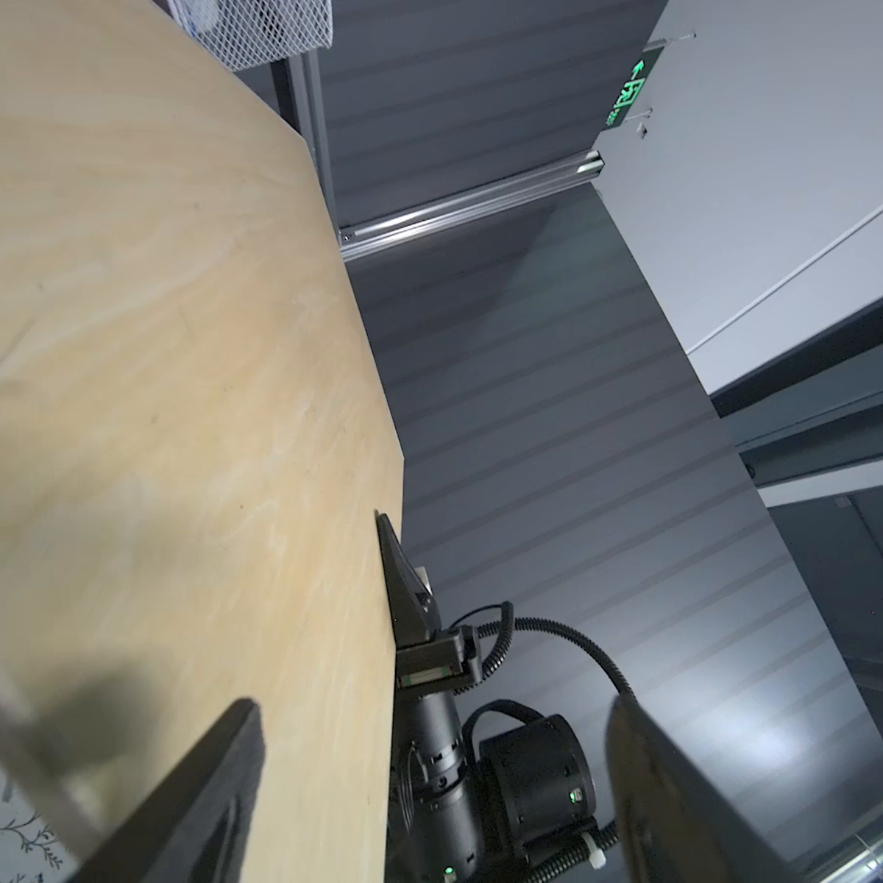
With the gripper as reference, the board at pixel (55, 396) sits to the left.
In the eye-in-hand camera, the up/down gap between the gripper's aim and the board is 2 inches up.
